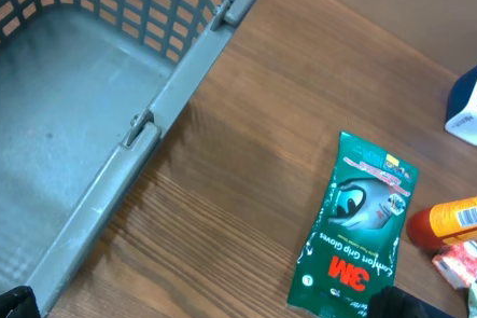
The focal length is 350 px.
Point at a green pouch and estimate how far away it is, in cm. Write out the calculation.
Pixel: (348, 258)
Endpoints: (315, 222), (397, 250)
Span in the image = sqrt((397 - 315)**2 + (250 - 222)**2) = 87 px
Actual span ~ 12.7 cm
Depth = focal length * actual span / span in the image = 350 * 12.7 / 87 = 51.1 cm
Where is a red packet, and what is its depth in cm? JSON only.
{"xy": [460, 261], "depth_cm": 50.3}
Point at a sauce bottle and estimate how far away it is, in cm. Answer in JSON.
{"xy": [460, 220], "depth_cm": 45.1}
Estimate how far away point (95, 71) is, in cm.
46.4
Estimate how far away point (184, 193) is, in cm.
46.8
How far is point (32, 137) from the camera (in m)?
0.417
